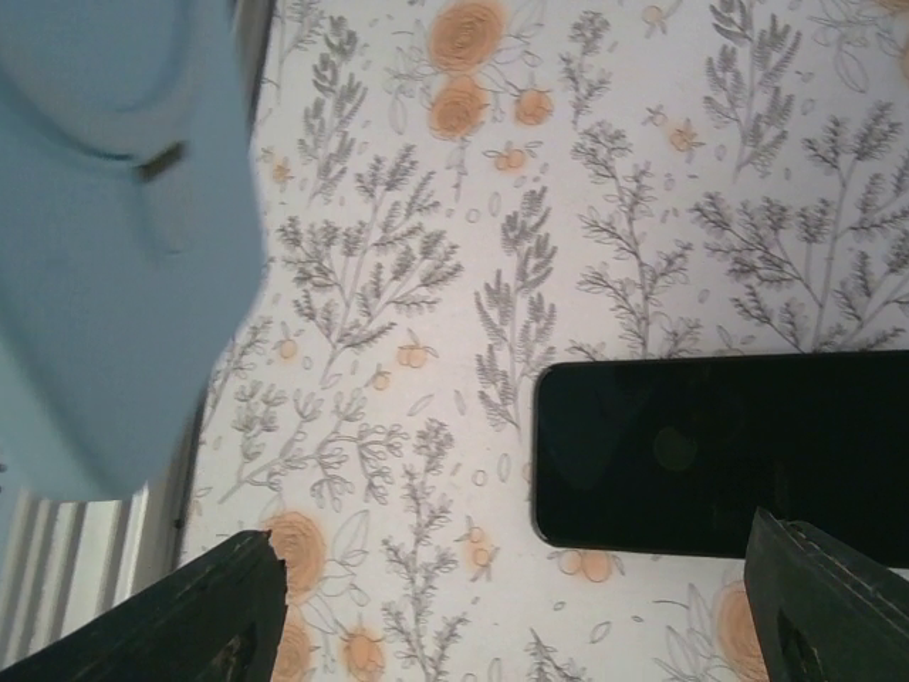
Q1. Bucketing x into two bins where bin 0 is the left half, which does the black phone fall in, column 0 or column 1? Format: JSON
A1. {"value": "column 1"}

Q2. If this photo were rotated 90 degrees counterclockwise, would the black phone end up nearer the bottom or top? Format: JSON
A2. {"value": "top"}

